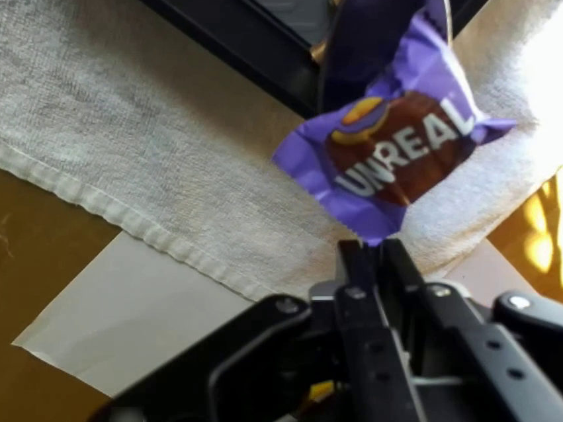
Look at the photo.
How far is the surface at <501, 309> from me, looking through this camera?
119 millimeters
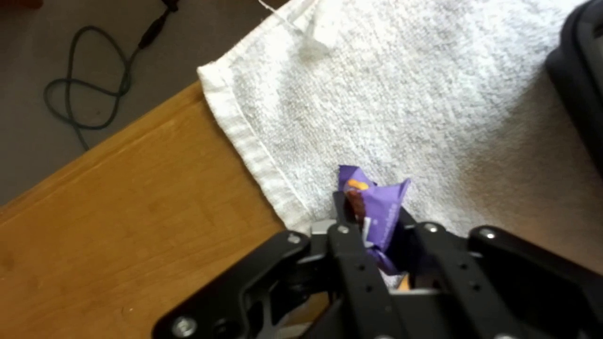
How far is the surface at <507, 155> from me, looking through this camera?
168 millimeters
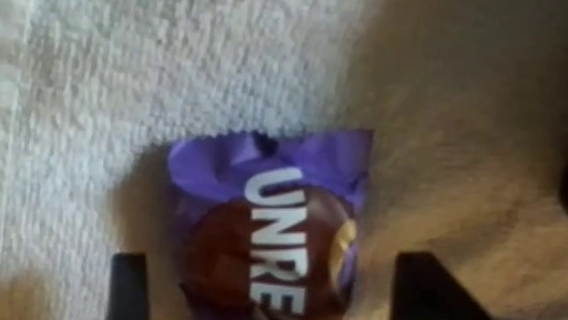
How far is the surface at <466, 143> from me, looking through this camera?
189 millimeters
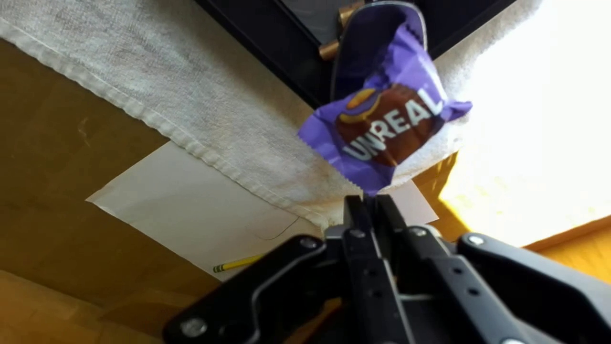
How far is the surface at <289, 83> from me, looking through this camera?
203 millimeters
